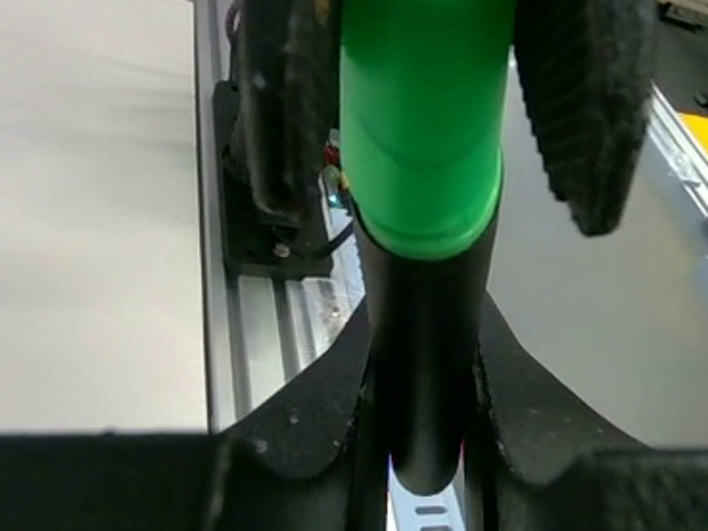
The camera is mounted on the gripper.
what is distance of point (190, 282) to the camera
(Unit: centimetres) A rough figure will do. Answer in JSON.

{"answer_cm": 47}

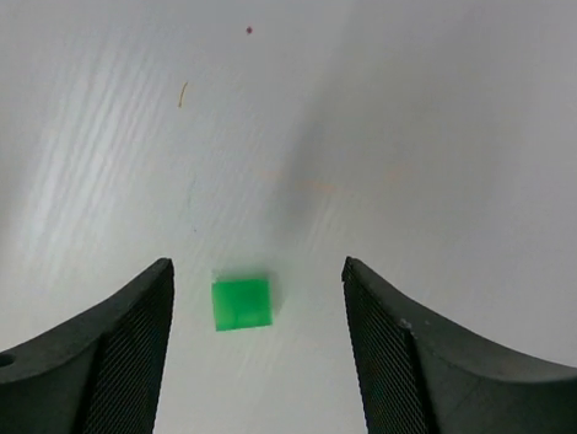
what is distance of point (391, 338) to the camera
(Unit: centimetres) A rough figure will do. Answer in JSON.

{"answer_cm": 10}

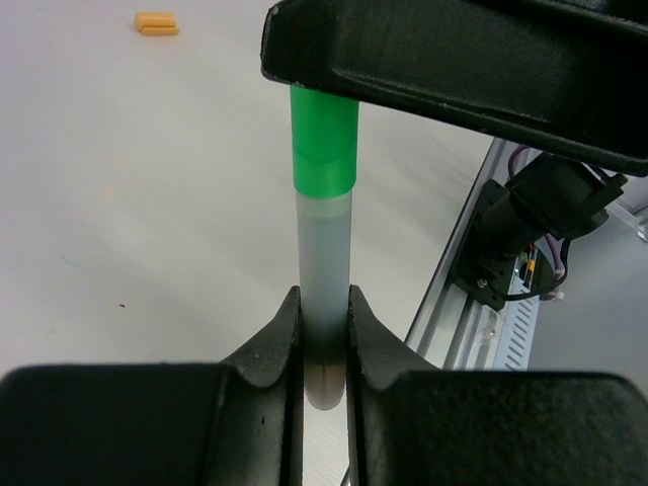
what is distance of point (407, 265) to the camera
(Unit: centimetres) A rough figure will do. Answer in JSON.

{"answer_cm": 42}

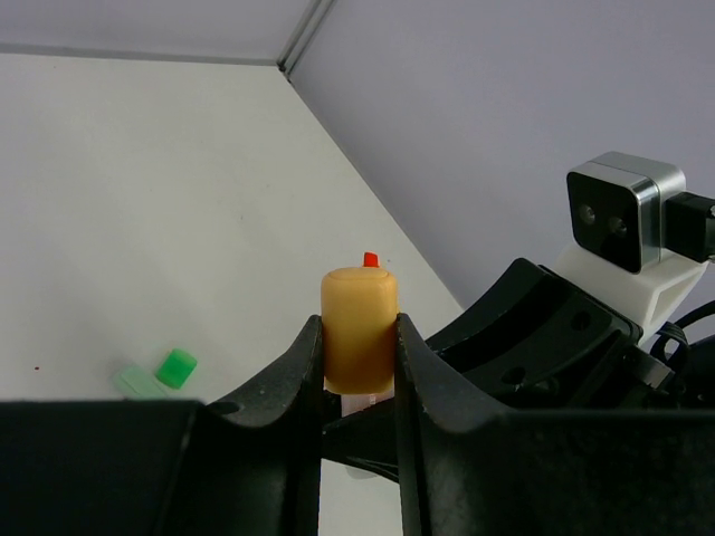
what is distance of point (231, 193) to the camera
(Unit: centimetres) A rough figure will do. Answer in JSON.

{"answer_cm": 59}

